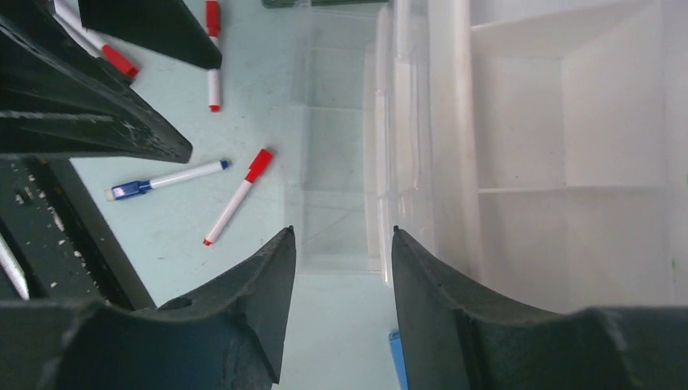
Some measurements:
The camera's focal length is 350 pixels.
**In the direction the gripper is pointing, how far off is the blue-capped marker near (135, 188)? No need to be exact.**
~124 mm

**Is the red-capped marker near (261, 162) beyond where the jaws end up after a 68 mm advance along their pointing direction?**
Yes

**Sideways move to line up with the red marker near (213, 84), please. No need to be exact.**
Left by 125 mm

**How far left/right must the TCP travel to sit in line with the blue-capped marker near (135, 188)? No need to be exact.**
Left by 192 mm

**What advance is still needed to bring the fingertips level with the red marker near (213, 84)? No need to be exact.**
~211 mm

**Would the gripper have to move left or right to meet the red-capped marker near (261, 162)?**
Left

